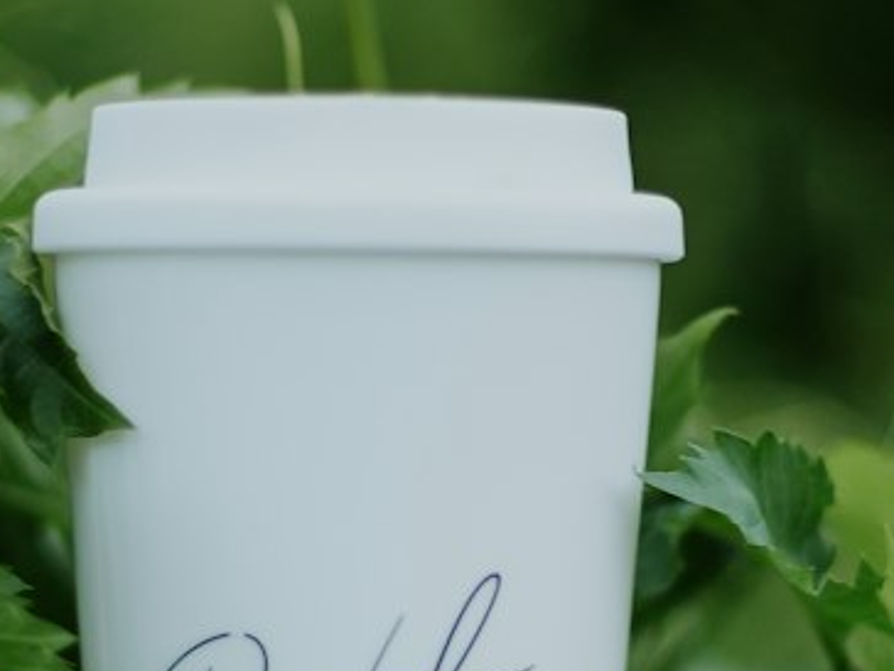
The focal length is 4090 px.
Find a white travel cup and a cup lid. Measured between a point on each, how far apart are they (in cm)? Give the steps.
White travel cup: at (357, 669), depth ≈ 57.6 cm
Cup lid: at (357, 175), depth ≈ 57.2 cm
Difference across the image ≈ 6.9 cm
Depth difference = 57.6 − 57.2 = 0.4 cm
Distance = √(difference across the image² + depth difference²) = √(6.9² + 0.4²) = 6.9 cm
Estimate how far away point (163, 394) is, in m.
0.578
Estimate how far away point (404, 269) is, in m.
0.570
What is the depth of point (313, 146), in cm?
57.5
